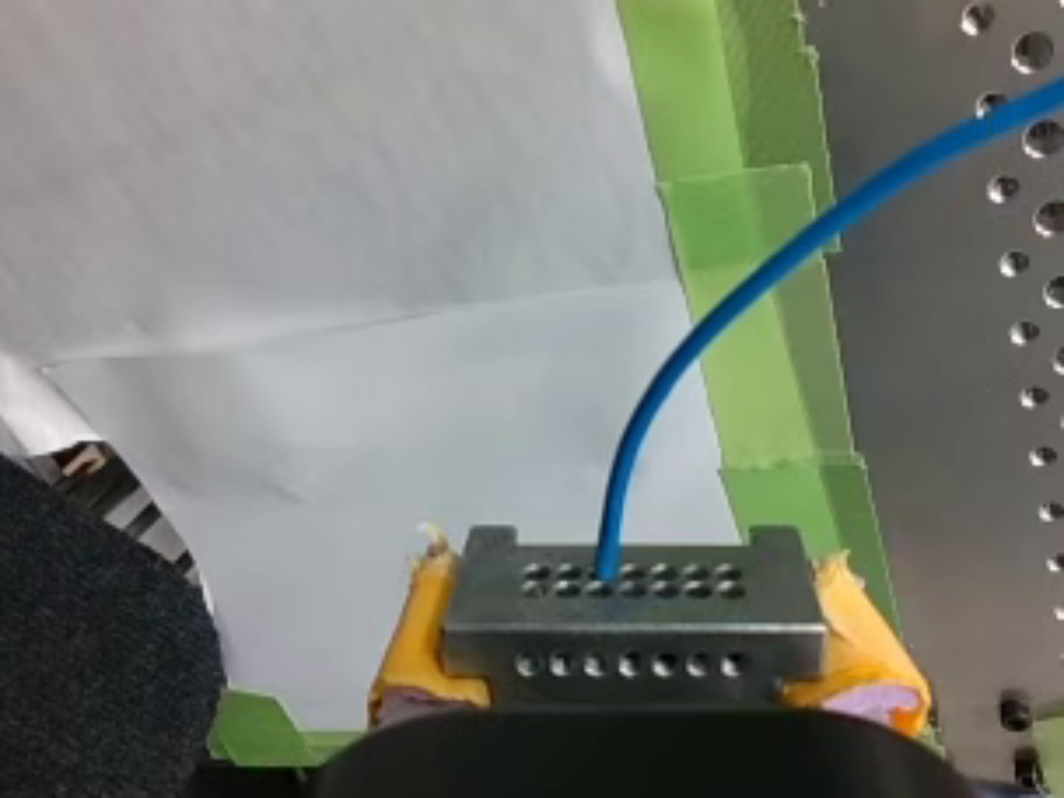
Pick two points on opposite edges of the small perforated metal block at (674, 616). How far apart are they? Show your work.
Physical span ~ 4.1 cm
Edge pixels: (446, 616), (820, 616)
Apparent span = 820 - 446 = 374 px
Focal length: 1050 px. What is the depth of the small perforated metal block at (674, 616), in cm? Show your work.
Distance = focal length * physical span / apparent span = 1050 * 4.1 / 374 = 11.5 cm
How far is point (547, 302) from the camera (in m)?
0.307
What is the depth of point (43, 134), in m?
0.330
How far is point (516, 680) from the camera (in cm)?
11.7
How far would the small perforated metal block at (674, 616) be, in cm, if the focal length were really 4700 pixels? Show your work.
Distance = focal length * physical span / apparent span = 4700 * 4.1 / 374 = 51.5 cm
